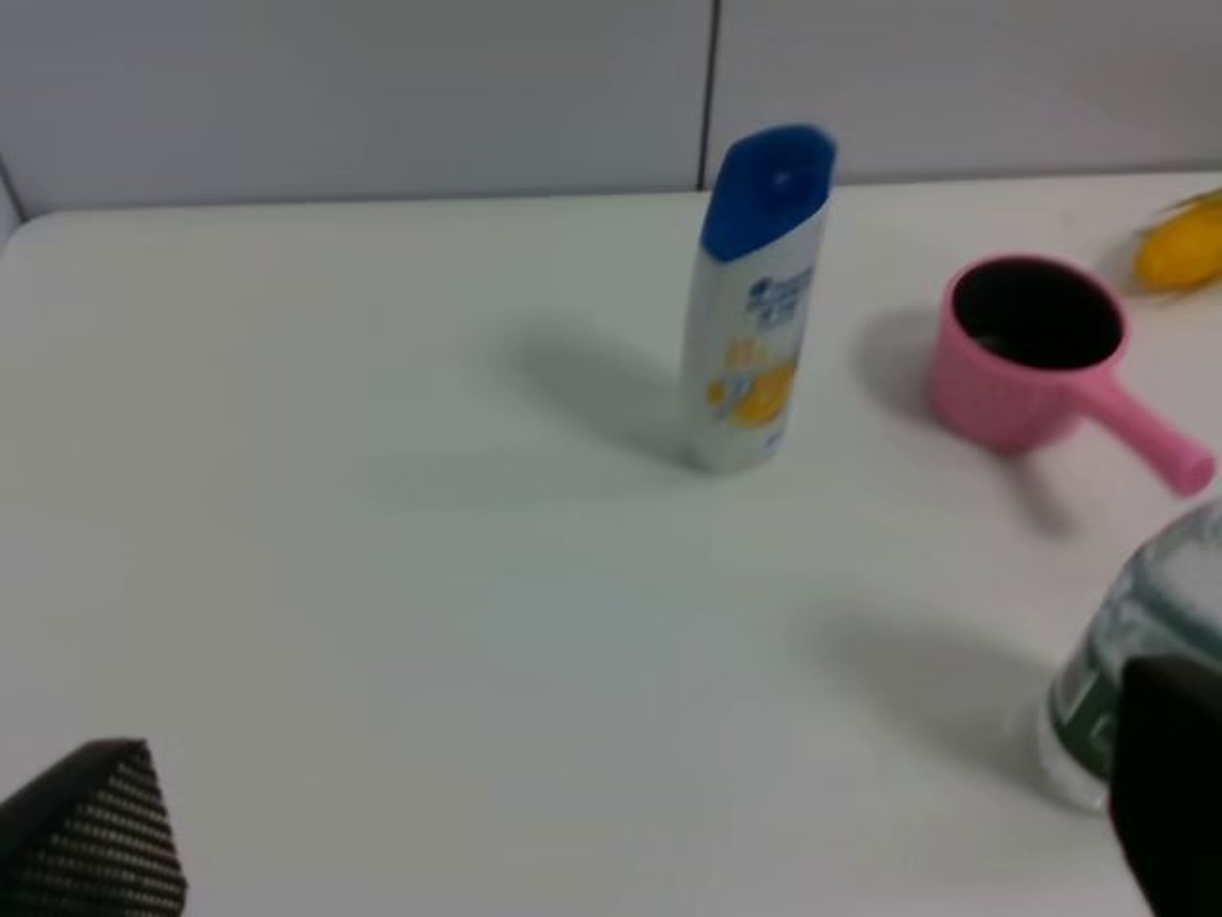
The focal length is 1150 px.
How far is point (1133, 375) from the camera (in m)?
0.62
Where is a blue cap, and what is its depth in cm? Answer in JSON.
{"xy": [774, 180], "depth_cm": 43.4}
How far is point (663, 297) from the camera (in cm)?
65.5
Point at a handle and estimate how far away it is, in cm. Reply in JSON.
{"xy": [1173, 453], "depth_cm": 50.0}
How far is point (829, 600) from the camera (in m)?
0.52
